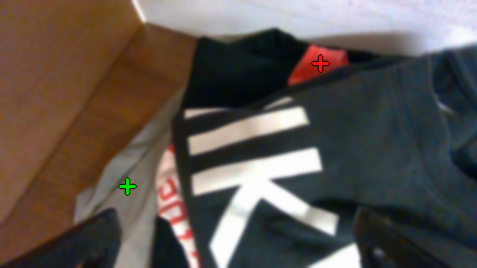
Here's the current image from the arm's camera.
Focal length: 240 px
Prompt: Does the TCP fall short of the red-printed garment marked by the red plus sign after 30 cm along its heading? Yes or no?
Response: no

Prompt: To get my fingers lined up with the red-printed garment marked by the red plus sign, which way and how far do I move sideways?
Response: 7.6 cm right

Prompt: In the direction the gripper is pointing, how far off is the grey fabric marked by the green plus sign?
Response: 12.8 cm

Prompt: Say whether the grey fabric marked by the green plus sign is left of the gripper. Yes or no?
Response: yes

